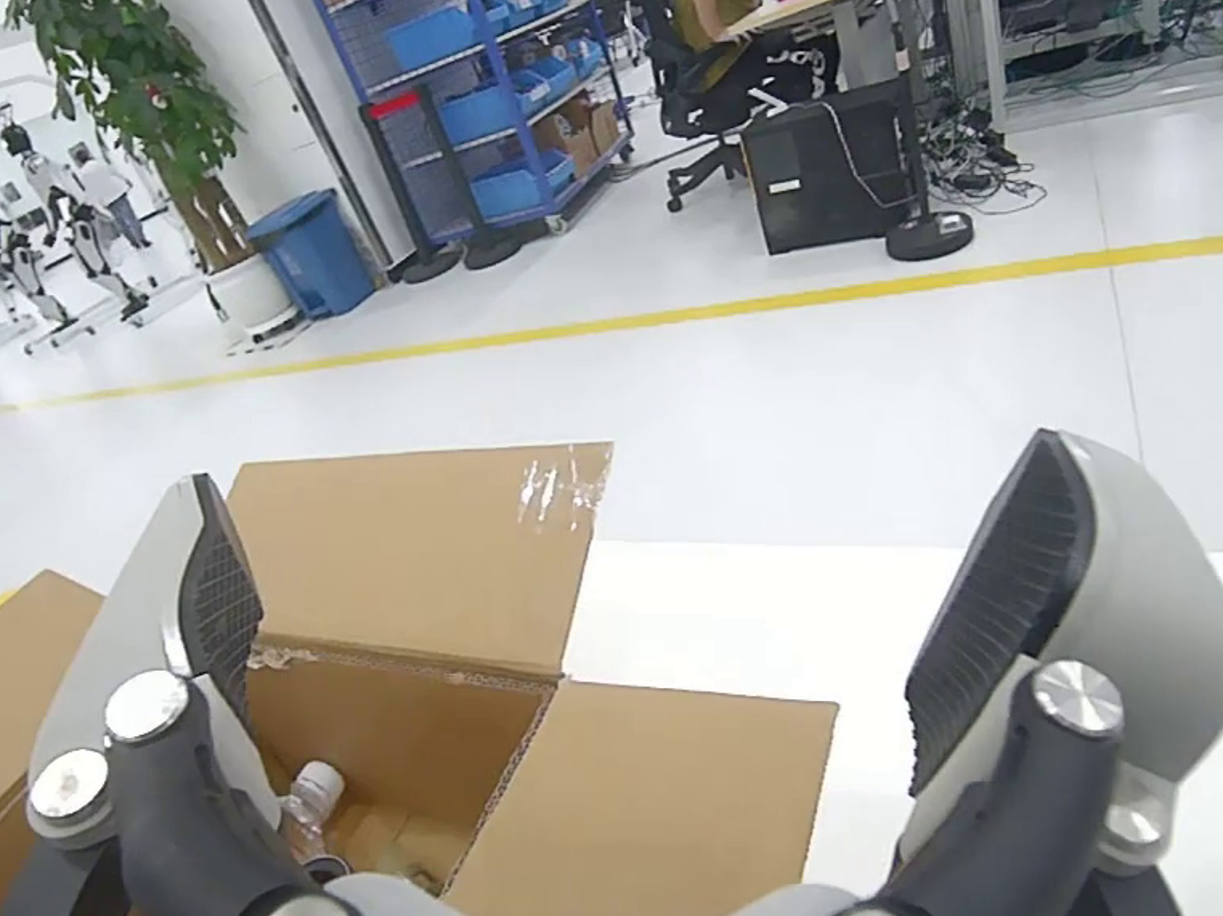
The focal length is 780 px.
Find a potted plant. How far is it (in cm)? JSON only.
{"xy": [116, 50], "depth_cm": 323.2}
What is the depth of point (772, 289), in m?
2.392
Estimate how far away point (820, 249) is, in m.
2.576
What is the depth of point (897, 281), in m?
2.160
